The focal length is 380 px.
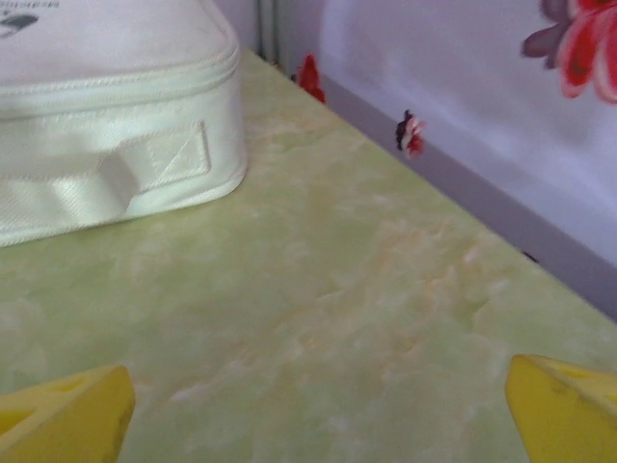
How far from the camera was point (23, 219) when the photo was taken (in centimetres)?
20.2

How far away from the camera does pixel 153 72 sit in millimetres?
187

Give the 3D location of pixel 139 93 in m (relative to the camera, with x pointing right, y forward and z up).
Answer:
(-0.087, 0.188, 0.070)

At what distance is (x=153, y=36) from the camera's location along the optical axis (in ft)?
0.71

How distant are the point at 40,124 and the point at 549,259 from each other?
1.122 ft

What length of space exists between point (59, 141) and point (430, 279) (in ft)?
0.70

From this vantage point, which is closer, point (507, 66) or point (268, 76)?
point (507, 66)

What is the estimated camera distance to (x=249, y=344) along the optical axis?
186 mm

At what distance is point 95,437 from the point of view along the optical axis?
0.08 m

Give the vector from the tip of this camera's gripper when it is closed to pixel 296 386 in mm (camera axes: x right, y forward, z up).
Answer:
(-9, 80, -35)

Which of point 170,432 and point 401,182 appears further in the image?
point 401,182

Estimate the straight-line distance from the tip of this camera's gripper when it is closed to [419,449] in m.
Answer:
0.10

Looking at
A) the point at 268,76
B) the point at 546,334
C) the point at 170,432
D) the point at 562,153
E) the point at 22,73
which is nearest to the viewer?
the point at 170,432

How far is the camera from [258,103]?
36.4 cm

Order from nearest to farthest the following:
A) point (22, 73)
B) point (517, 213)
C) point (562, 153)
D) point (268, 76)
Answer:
1. point (22, 73)
2. point (562, 153)
3. point (517, 213)
4. point (268, 76)

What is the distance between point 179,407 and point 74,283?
0.10 meters

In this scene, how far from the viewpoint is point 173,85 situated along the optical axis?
194 mm

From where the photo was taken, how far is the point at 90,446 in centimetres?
7.8

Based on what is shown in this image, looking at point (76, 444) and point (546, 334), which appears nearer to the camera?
point (76, 444)

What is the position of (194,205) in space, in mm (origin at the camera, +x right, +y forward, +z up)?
(-79, 255, 18)

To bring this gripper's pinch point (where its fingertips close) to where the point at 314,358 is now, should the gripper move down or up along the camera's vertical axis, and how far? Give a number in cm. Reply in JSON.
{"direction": "down", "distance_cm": 2.5}

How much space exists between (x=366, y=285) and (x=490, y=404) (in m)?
0.08

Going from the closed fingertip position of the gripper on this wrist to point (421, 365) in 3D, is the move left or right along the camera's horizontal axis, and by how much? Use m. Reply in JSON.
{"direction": "right", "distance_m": 0.052}

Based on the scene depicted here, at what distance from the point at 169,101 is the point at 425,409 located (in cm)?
19.8

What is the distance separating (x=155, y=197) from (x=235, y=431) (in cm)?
14.6

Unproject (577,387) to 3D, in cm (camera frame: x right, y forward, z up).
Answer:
(5.2, 7.2, -3.0)

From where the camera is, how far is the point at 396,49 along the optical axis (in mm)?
343
